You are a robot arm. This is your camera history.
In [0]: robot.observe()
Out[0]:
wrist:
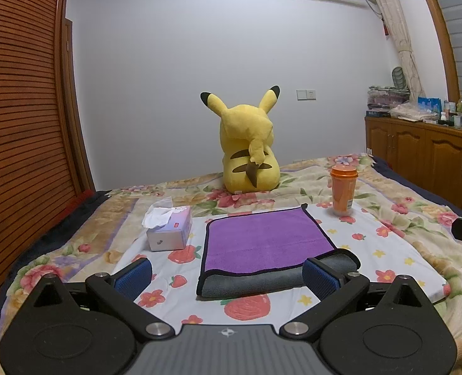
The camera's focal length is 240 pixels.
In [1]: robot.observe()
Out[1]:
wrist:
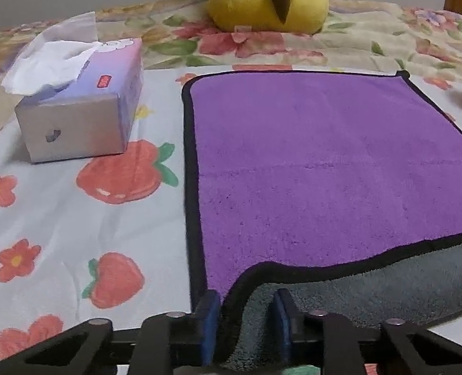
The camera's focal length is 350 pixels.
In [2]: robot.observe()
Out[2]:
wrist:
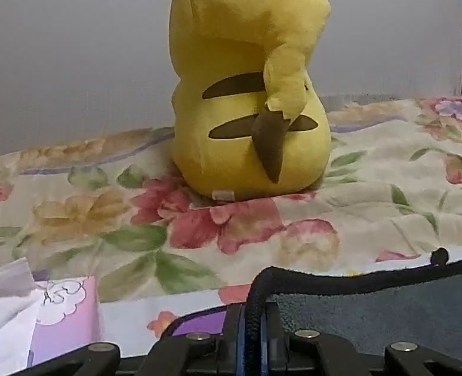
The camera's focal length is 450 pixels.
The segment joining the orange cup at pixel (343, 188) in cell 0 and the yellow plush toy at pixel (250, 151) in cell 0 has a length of 15.5 in.
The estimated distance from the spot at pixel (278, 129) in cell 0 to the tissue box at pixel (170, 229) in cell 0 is 62.2 in.
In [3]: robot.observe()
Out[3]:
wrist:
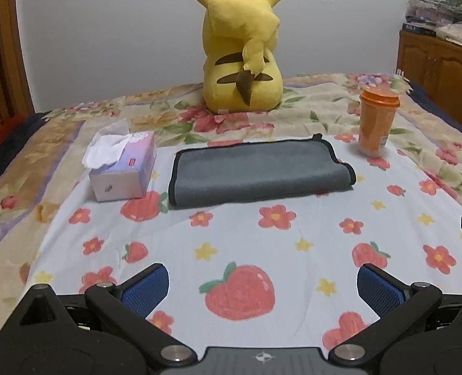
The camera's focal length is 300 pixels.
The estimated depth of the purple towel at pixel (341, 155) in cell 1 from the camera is 10.9 in.
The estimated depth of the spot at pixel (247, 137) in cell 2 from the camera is 22.8 in.
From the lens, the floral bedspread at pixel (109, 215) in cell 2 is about 24.1 in away.
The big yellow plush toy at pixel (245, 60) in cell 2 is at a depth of 22.8 in.
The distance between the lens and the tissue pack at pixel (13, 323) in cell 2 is 10.8 in.
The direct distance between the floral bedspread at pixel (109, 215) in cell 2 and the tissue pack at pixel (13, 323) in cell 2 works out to 13.4 in.
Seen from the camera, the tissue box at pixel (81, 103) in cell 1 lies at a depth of 9.8 in.
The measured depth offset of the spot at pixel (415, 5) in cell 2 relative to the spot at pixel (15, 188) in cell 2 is 36.9 in.
